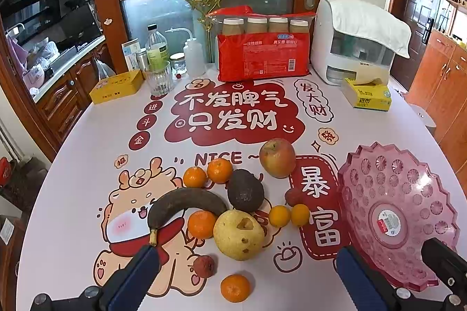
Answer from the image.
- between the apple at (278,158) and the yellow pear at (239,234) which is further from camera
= apple
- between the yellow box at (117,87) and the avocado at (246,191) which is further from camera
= yellow box
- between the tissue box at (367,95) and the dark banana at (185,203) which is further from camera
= tissue box
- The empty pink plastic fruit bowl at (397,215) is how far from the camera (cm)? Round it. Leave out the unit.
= 33
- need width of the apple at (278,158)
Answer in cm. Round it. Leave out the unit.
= 6
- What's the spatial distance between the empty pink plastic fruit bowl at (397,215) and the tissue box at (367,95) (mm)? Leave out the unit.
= 350
